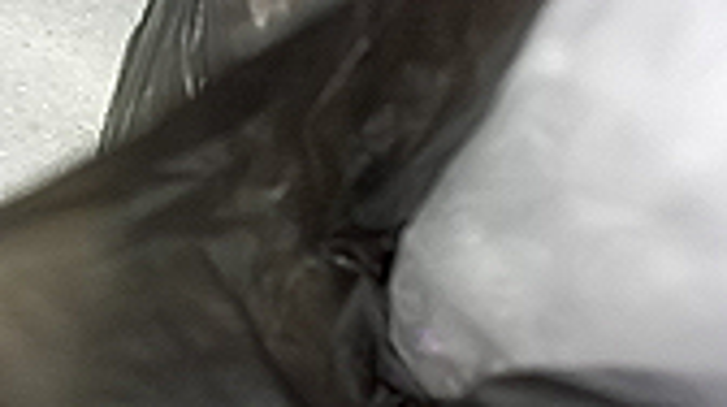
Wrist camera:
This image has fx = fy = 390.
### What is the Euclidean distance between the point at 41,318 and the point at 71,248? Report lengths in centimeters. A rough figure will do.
2 cm

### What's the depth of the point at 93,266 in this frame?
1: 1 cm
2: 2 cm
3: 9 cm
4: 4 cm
3

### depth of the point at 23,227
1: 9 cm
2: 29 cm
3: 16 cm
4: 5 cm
1

